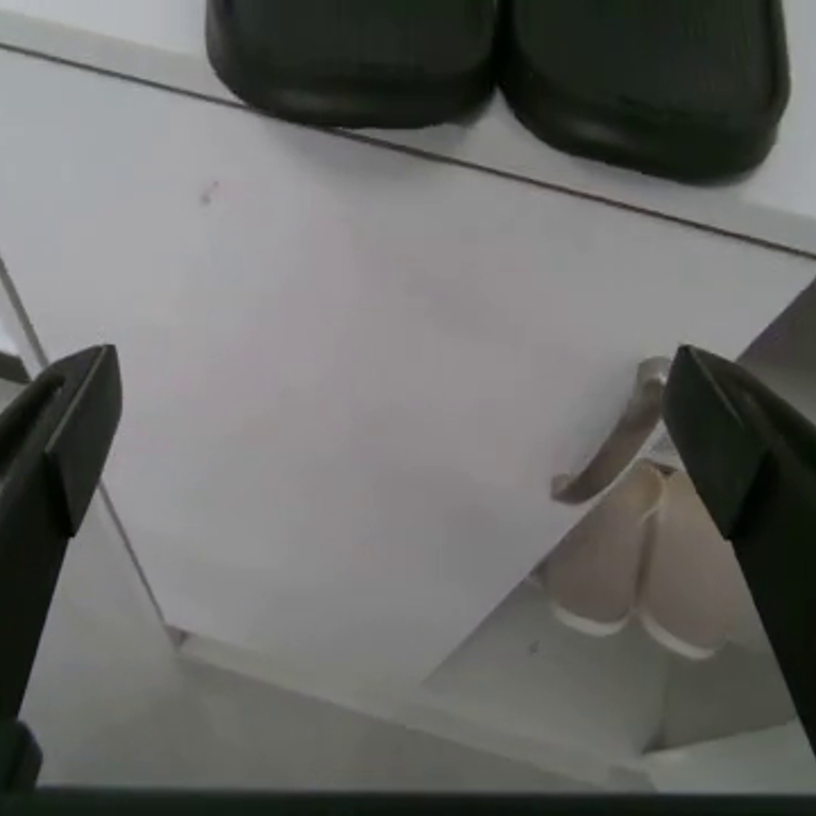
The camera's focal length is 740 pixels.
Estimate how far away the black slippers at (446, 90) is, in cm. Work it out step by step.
True size ≈ 13.8 cm
Edge pixels: (236, 90), (787, 90)
Apparent size = 787 − 236 = 551 px
Depth = focal length × true size / apparent size = 740 × 13.8 / 551 = 18.5 cm
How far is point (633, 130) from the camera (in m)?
0.180
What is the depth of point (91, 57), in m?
0.194
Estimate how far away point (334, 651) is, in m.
0.690
